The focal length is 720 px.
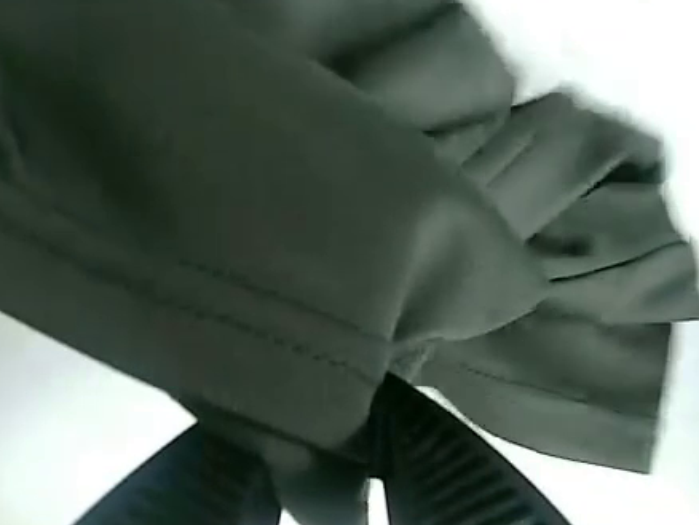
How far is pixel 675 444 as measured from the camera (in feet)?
0.795

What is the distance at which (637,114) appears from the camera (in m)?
0.241

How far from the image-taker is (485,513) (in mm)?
94

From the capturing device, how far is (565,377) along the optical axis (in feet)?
0.656

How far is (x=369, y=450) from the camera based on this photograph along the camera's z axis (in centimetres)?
11.8

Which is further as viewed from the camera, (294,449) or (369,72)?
(369,72)

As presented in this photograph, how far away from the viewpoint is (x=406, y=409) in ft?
0.397

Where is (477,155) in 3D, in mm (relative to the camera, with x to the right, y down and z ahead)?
(35, -29, 195)

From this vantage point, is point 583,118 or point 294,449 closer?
point 294,449

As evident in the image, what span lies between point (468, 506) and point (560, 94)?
170mm

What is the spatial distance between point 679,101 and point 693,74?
1.1 centimetres

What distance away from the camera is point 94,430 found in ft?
0.636

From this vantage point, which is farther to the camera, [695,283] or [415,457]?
[695,283]

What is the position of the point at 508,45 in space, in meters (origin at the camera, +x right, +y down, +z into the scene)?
(0.050, -0.068, 0.229)

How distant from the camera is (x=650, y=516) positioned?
23.9 centimetres

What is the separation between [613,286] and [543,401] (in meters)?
0.037

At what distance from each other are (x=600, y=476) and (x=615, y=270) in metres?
0.076

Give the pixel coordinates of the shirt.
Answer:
(198, 206)
